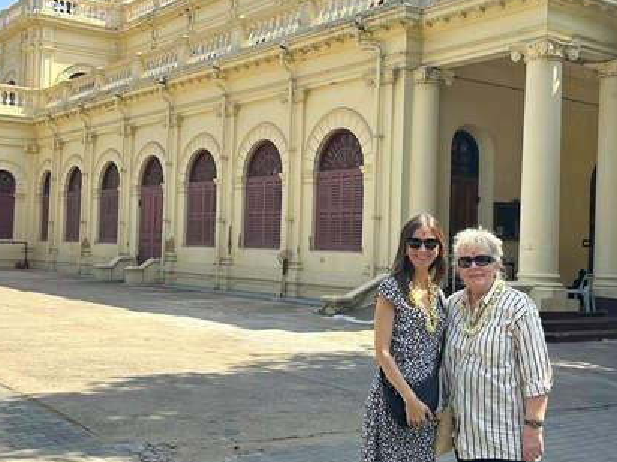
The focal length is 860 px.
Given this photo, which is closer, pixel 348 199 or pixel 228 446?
pixel 228 446

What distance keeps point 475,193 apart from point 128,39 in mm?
19368

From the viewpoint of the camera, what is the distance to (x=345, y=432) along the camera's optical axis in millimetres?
6715

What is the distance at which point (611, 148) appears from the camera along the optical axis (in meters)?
14.6

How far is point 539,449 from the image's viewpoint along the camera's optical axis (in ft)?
11.0

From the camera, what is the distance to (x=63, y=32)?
3208 cm

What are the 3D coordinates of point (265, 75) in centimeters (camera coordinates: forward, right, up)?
(1950, -97, 356)

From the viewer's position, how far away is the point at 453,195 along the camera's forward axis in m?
16.9

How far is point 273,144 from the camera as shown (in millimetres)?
19852

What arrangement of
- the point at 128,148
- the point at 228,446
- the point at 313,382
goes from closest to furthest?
the point at 228,446 → the point at 313,382 → the point at 128,148

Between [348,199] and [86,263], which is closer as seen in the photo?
[348,199]

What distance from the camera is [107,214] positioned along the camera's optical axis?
2730 cm

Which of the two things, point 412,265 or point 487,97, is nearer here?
point 412,265

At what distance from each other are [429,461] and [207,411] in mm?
3946

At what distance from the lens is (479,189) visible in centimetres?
1732

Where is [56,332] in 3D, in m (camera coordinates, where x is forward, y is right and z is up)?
(12.22, -3.49, -1.40)

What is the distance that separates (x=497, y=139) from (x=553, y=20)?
4.17m

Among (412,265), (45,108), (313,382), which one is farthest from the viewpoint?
(45,108)

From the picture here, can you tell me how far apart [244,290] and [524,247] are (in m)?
8.39

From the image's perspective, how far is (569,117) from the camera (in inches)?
710

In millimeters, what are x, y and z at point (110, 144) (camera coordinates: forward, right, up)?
(26706, -6108, 2694)

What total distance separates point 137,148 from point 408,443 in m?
22.4

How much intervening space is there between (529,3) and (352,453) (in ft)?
31.9
